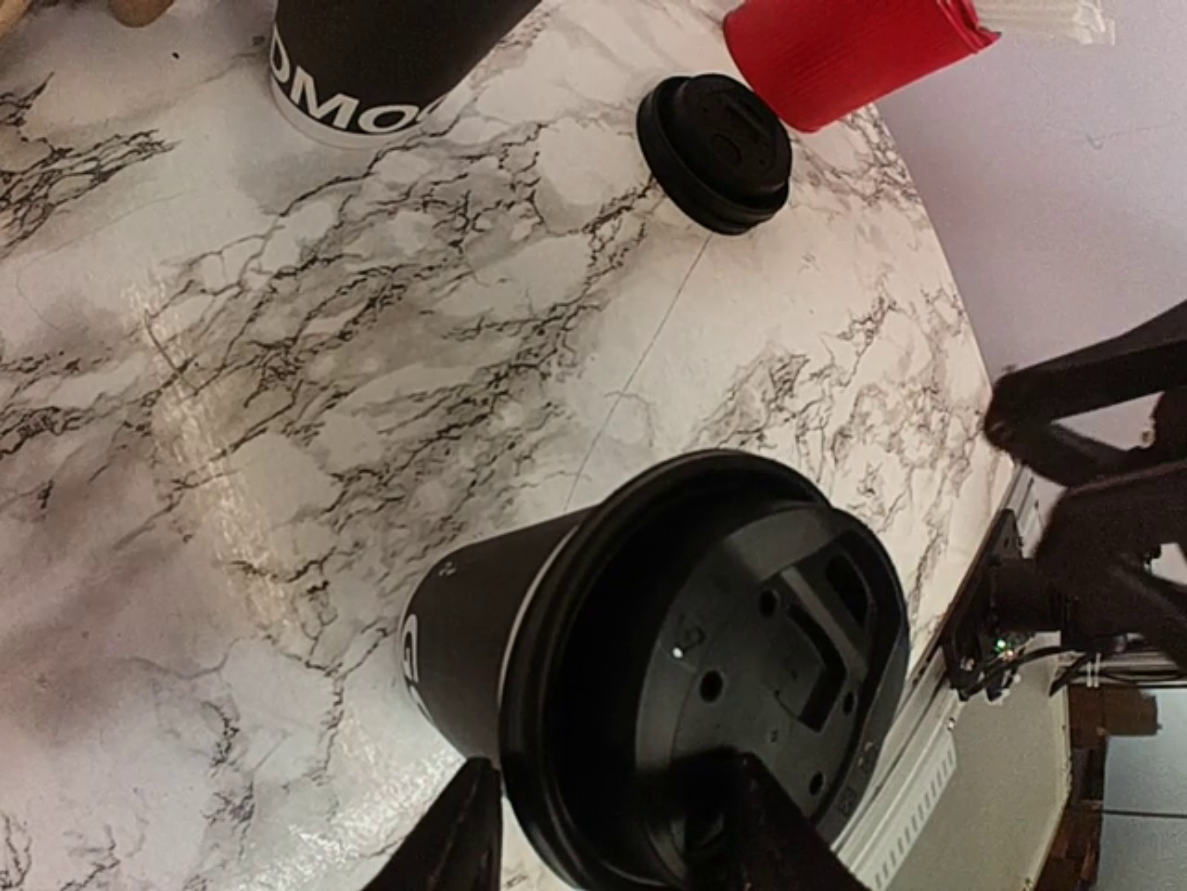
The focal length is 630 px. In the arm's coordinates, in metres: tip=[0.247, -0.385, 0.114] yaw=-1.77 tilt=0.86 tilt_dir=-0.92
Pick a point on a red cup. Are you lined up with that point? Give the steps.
Red cup: pixel (818, 60)
Going straight down, the gripper lands at: (610, 783)
Error right in the picture: about 0.205 m
Error up in the picture: about 0.327 m
Picture right, in the arm's axes = (cos(yaw), sin(yaw)) = (cos(-1.77), sin(-1.77)) = (-0.198, -0.980)
Picture up, in the arm's axes = (-sin(yaw), cos(yaw)) = (0.980, -0.198)
Move = error right * picture right + error up * picture up = 0.205 * (-0.198, -0.980) + 0.327 * (0.980, -0.198) = (0.280, -0.266) m
Goal = tip + move = (0.247, -0.385) + (0.280, -0.266) = (0.527, -0.651) m
Distance to move = sqrt(0.280^2 + (-0.266)^2) = 0.386 m
Lined up (within 0.02 m)? 0.386 >= 0.02, so no
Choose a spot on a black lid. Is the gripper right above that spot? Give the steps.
Black lid: pixel (714, 143)
Going straight down, the gripper lands at: (610, 783)
Error right in the picture: about 0.124 m
Error up in the picture: about 0.227 m
Picture right, in the arm's axes = (cos(yaw), sin(yaw)) = (cos(-1.77), sin(-1.77)) = (-0.198, -0.980)
Picture up, in the arm's axes = (-sin(yaw), cos(yaw)) = (0.980, -0.198)
Move = error right * picture right + error up * picture up = 0.124 * (-0.198, -0.980) + 0.227 * (0.980, -0.198) = (0.198, -0.166) m
Goal = tip + move = (0.247, -0.385) + (0.198, -0.166) = (0.445, -0.551) m
Distance to move = sqrt(0.198^2 + (-0.166)^2) = 0.258 m
Lined up (within 0.02 m)? 0.258 >= 0.02, so no
